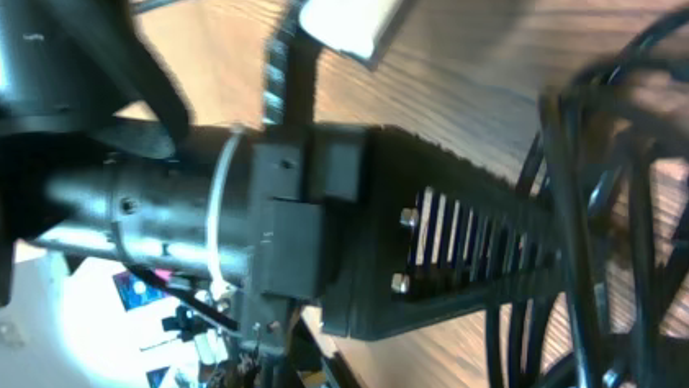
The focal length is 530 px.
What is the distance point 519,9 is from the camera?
0.188 m

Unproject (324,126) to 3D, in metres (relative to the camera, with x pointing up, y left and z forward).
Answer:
(0.019, 0.006, 0.150)

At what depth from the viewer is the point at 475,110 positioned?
22.4 cm

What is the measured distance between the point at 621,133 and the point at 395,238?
6.9 cm

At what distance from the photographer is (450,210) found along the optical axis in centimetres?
16.4

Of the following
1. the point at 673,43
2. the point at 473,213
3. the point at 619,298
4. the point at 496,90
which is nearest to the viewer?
the point at 673,43

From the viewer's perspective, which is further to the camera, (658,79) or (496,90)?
(496,90)

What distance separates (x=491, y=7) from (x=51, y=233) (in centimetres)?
17.6

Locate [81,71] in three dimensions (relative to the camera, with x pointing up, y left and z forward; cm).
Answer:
(3.6, 7.8, 14.7)

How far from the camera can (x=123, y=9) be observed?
14.8 centimetres

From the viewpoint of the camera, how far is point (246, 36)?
520 mm

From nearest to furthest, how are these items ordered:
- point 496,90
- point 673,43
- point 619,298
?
point 673,43 < point 619,298 < point 496,90

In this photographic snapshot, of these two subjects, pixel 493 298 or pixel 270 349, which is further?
pixel 493 298

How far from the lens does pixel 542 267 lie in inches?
6.89

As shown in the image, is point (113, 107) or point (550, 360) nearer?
point (113, 107)

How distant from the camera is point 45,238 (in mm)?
174

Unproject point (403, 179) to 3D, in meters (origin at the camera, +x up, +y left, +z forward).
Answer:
(0.004, -0.016, 0.158)

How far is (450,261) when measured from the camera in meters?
0.170

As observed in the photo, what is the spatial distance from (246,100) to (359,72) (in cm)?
30.9

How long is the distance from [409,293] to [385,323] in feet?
0.040

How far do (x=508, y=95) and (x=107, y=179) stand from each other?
5.75 inches

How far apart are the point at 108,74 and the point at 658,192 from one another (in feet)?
0.533

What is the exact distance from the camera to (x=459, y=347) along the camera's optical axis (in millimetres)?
293
